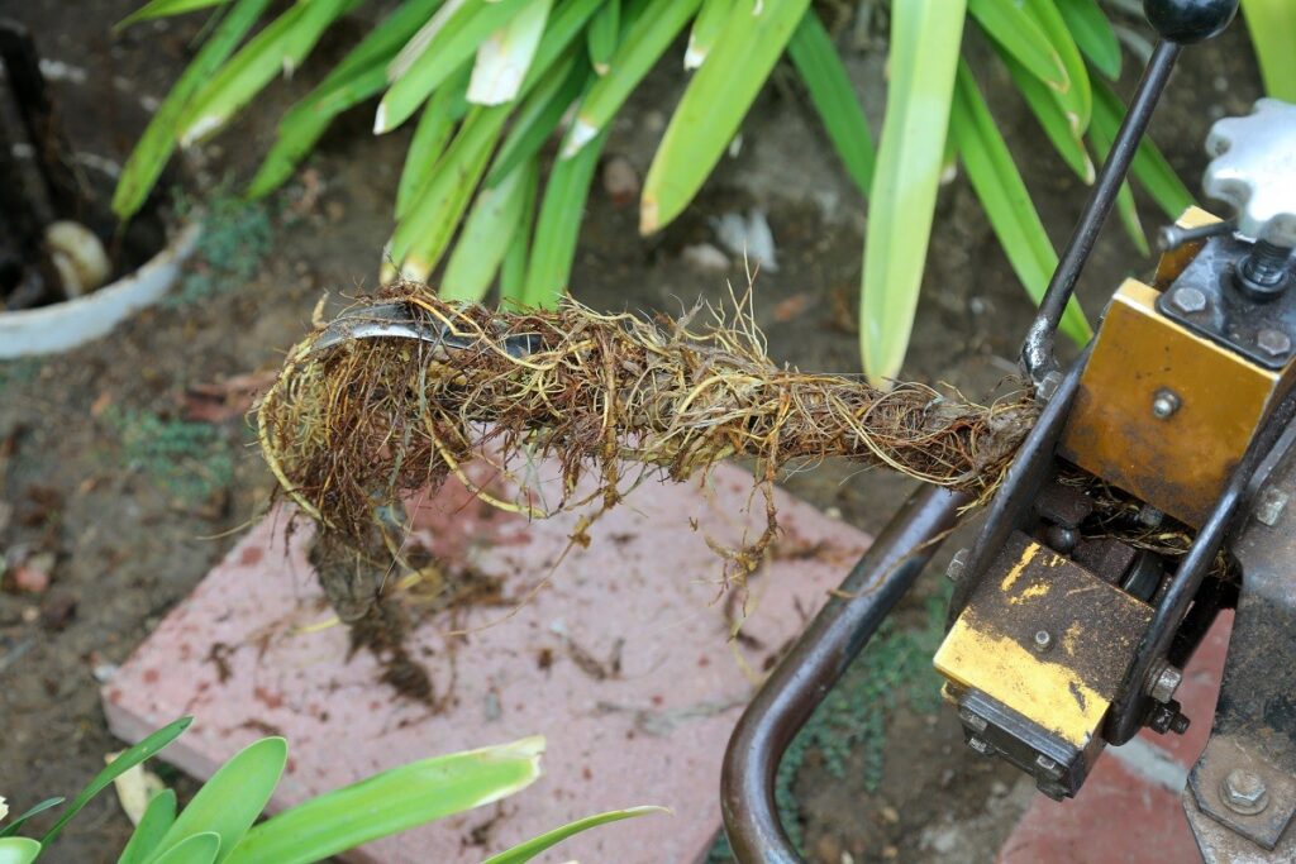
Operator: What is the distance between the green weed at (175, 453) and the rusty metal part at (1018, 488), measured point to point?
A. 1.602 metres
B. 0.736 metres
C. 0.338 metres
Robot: B
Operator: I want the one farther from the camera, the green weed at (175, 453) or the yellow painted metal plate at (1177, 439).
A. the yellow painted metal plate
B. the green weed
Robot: B
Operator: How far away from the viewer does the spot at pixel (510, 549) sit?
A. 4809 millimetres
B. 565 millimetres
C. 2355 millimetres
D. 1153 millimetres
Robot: D
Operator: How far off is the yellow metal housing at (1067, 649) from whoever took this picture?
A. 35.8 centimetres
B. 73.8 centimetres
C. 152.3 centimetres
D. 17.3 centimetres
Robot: B
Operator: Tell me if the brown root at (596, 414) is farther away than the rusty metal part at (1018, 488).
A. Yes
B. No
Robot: A
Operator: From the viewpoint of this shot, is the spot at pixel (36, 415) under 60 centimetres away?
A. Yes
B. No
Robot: B
